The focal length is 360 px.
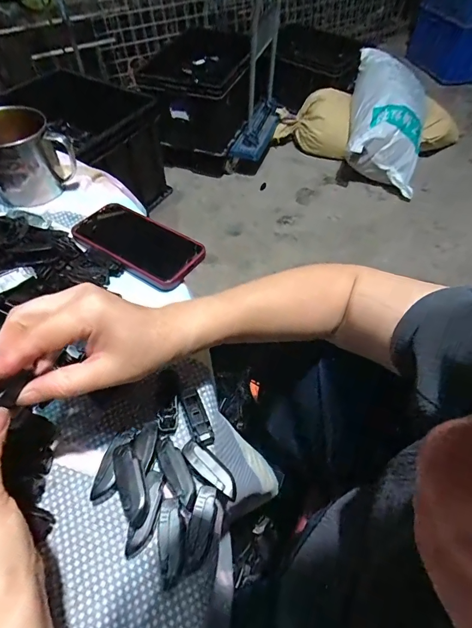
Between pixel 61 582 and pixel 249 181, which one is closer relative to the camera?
pixel 61 582

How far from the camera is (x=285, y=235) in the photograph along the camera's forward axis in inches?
65.39

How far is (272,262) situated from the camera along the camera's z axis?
1.651 m

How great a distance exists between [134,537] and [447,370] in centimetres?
25.7

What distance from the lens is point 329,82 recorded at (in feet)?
6.792

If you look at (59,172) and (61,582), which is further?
(59,172)

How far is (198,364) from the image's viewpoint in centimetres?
34.9

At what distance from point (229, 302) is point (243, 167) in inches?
69.32

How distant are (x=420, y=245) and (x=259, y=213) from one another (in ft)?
2.426

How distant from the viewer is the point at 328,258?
1641mm

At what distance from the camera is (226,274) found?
5.097 ft

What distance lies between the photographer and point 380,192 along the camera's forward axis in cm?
189.2

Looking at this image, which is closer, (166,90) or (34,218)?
(34,218)

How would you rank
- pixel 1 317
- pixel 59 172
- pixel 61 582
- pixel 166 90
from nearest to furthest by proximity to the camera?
1. pixel 61 582
2. pixel 1 317
3. pixel 59 172
4. pixel 166 90

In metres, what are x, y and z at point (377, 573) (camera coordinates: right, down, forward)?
(0.136, 0.248, 0.346)

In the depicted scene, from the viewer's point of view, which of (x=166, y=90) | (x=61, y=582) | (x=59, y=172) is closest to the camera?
(x=61, y=582)

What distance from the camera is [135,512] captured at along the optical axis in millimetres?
253

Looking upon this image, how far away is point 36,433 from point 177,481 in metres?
0.127

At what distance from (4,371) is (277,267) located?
148.2 cm

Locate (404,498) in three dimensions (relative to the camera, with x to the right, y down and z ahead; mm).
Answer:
(131, 144, 282)

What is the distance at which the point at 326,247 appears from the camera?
1.643m

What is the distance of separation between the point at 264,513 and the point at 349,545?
45.0 cm

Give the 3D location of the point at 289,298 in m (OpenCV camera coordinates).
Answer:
(0.049, -0.014, 0.333)
